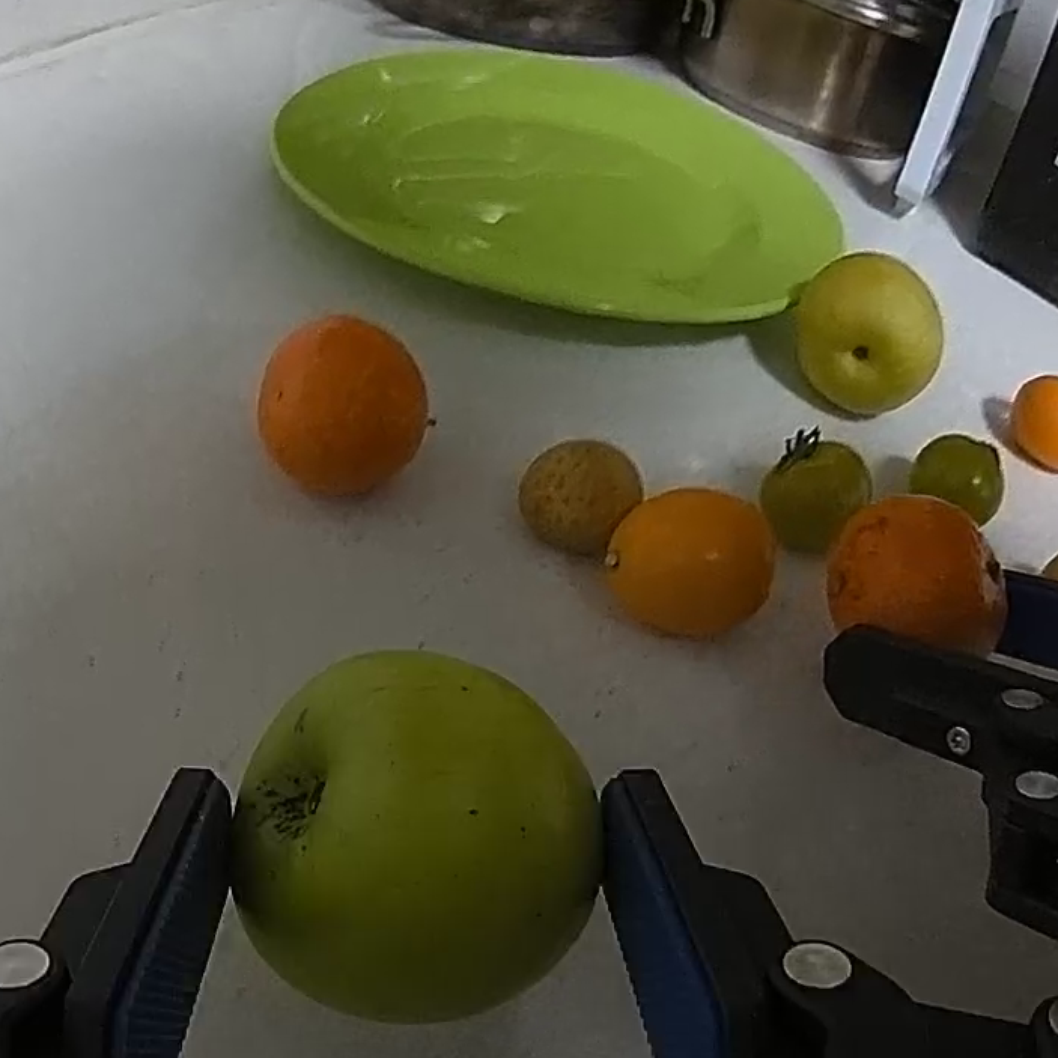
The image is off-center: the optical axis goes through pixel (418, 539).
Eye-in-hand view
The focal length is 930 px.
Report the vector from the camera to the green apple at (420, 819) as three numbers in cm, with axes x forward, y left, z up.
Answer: (9.7, -0.1, -2.9)
